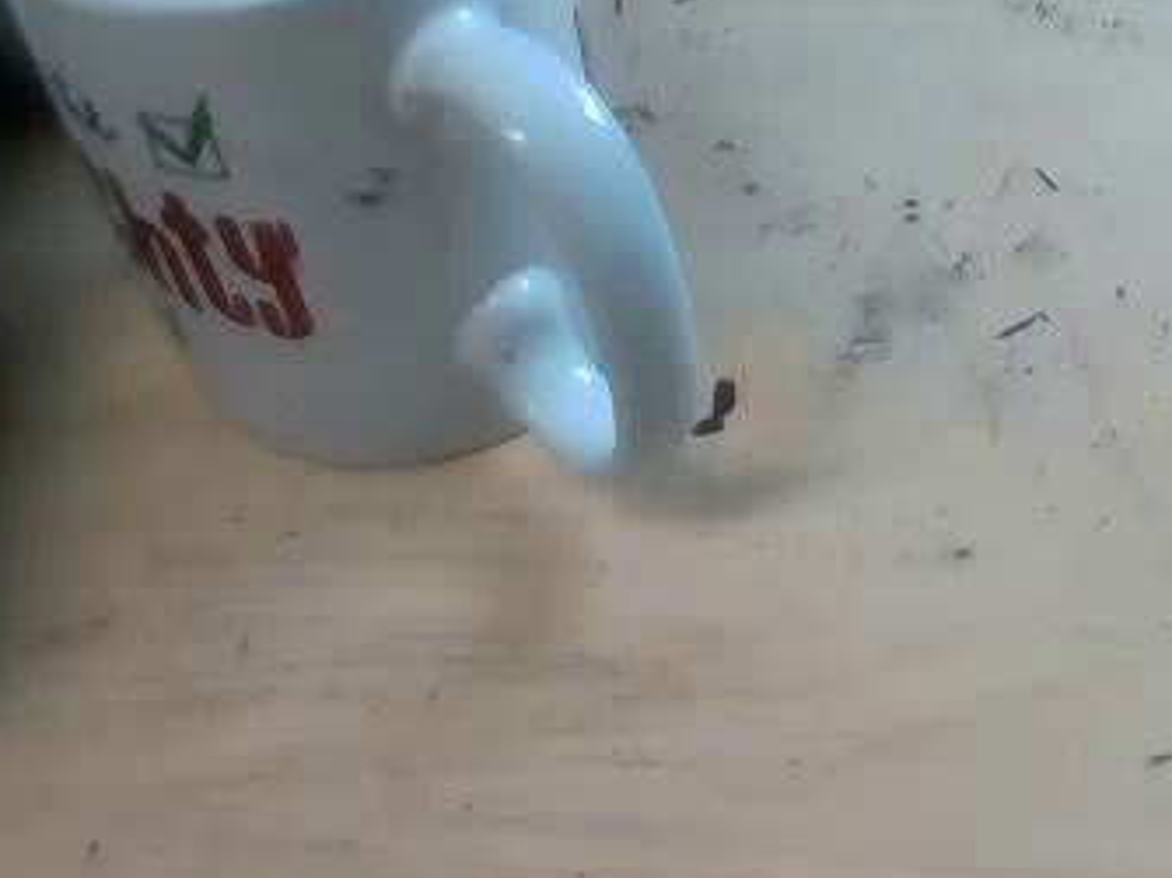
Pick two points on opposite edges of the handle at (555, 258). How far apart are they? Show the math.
True size ≈ 7.1 cm
Edges: (489, 7), (612, 474)
Size in the image = √((612 - 489)² + (474 - 7)²) = 483 px
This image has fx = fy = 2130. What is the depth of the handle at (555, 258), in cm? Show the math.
Depth = focal length · true size / size in the image = 2130 · 7.1 / 483 = 31.3 cm
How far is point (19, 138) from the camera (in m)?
0.407
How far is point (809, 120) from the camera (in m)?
0.399
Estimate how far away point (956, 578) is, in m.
0.337
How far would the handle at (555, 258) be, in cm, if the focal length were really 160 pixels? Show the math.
Depth = focal length · true size / size in the image = 160 · 7.1 / 483 = 2.4 cm
